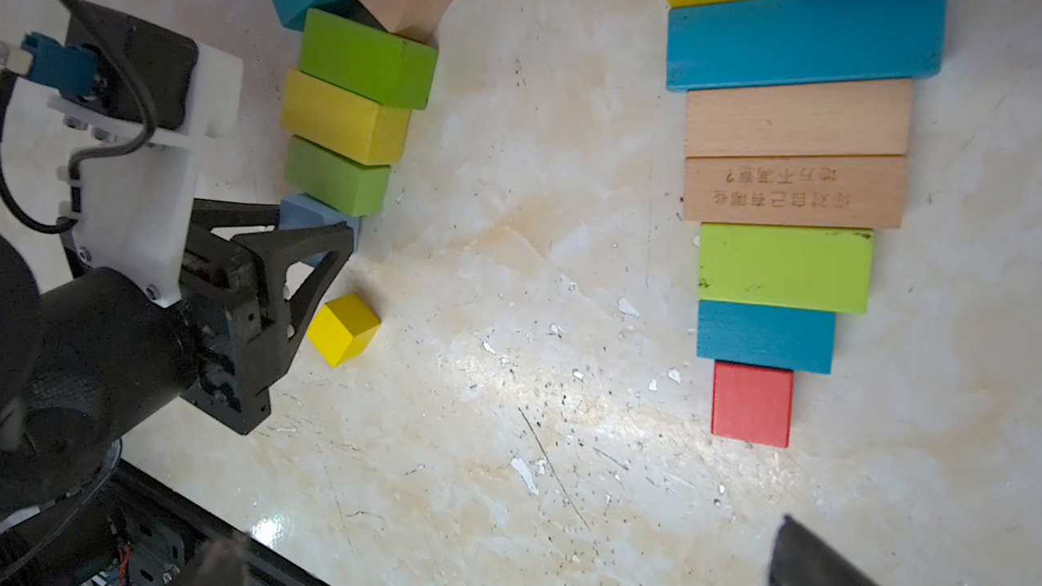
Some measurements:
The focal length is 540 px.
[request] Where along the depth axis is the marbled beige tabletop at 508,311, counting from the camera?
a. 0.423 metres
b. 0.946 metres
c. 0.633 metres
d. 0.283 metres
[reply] d
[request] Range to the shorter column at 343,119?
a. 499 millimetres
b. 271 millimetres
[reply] b
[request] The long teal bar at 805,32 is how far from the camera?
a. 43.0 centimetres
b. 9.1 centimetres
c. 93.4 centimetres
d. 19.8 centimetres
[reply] d
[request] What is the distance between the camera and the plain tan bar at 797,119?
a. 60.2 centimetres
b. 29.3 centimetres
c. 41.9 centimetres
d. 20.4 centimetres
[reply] d
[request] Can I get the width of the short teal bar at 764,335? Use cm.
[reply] 2.3 centimetres.
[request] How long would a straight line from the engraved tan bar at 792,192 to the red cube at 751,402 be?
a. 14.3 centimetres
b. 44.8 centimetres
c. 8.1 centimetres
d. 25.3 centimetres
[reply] c
